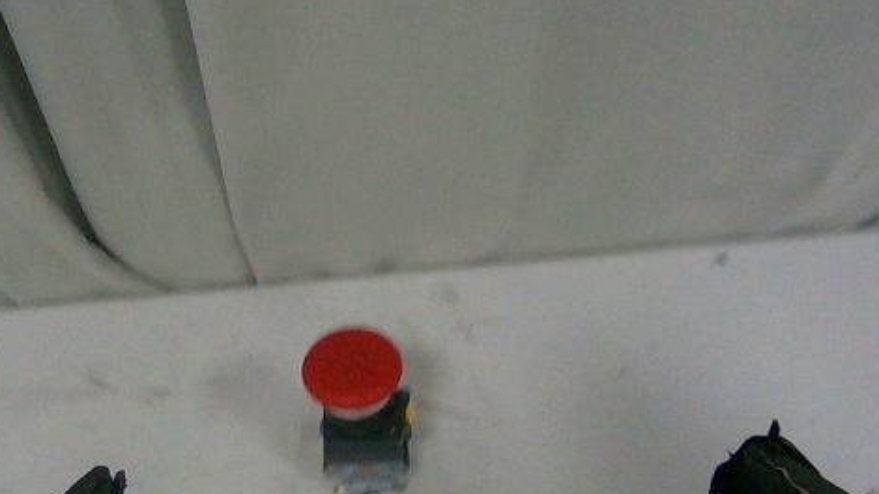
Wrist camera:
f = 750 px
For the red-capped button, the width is 0.04 m.
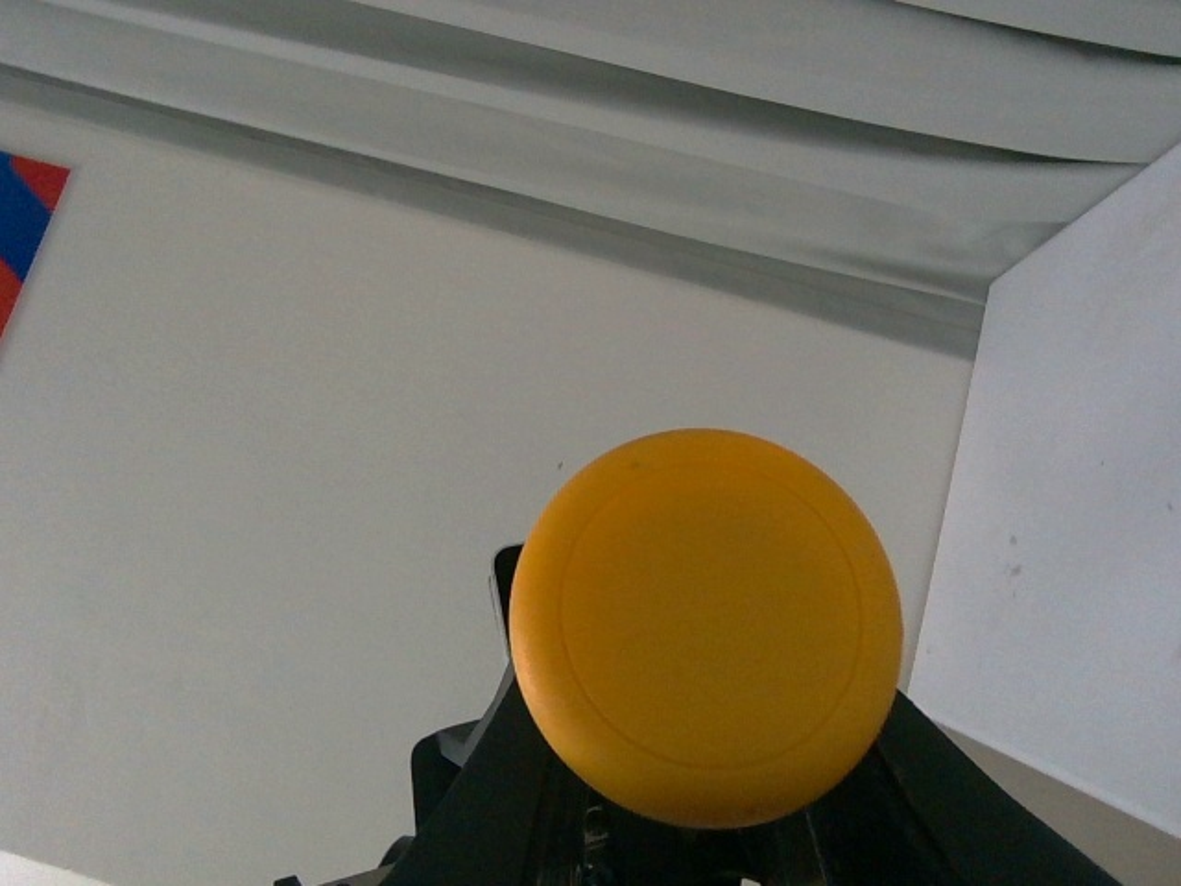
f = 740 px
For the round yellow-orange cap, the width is 0.04 m.
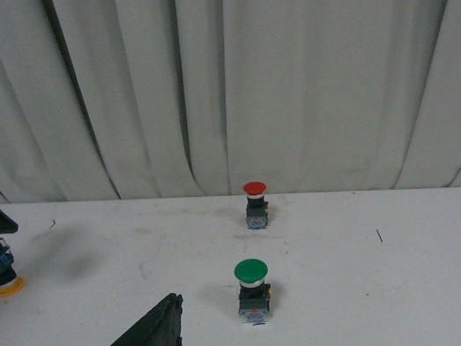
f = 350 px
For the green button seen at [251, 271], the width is 0.04 m.
